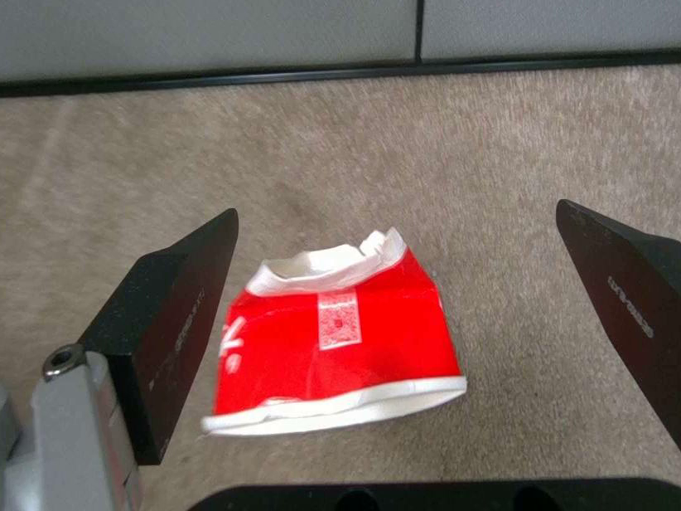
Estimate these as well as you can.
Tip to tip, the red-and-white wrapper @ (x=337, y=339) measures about 155 millimeters.
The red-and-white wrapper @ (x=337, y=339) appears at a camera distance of 273 millimeters.
